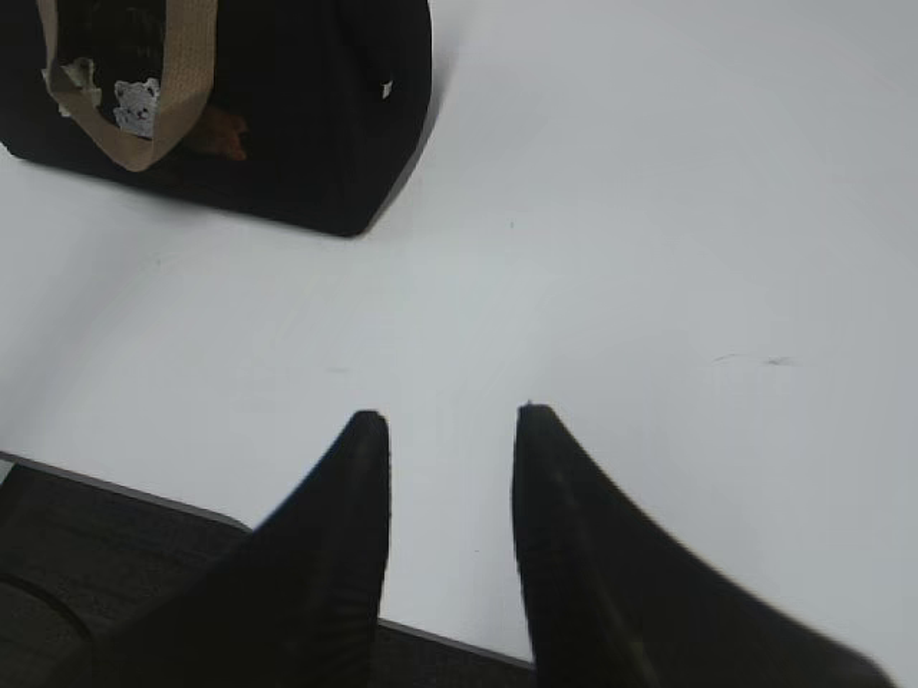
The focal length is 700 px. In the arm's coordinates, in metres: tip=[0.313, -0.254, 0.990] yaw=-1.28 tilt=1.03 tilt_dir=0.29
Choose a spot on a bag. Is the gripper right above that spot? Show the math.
Bag: pixel (268, 108)
Spot straight below the gripper: (454, 678)
Gap right in the picture ≈ -0.095 m
Gap up in the picture ≈ 0.263 m
Picture right, in the arm's axes = (cos(yaw), sin(yaw)) = (cos(-1.28), sin(-1.28)) = (0.287, -0.958)
Picture up, in the arm's axes = (-sin(yaw), cos(yaw)) = (0.958, 0.287)
Move = gap right · picture right + gap up · picture up = -0.095 · (0.287, -0.958) + 0.263 · (0.958, 0.287) = (0.225, 0.166) m
Target = tip + move = (0.313, -0.254) + (0.225, 0.166) = (0.538, -0.088) m
Distance to move = √(0.225² + 0.166²) = 0.280 m
Lined up (within 0.02 m)? 0.280 ≥ 0.02, so no
